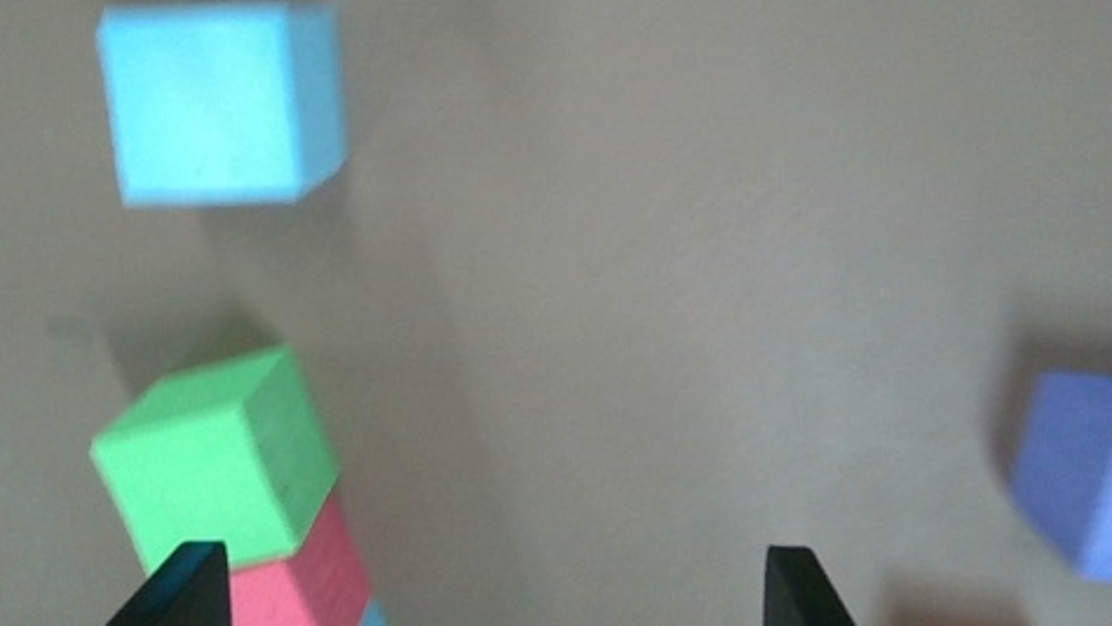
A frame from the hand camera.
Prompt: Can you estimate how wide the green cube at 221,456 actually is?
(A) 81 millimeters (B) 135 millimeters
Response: (A) 81 millimeters

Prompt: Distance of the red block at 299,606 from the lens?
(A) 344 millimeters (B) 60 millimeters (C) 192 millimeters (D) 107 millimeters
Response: (A) 344 millimeters

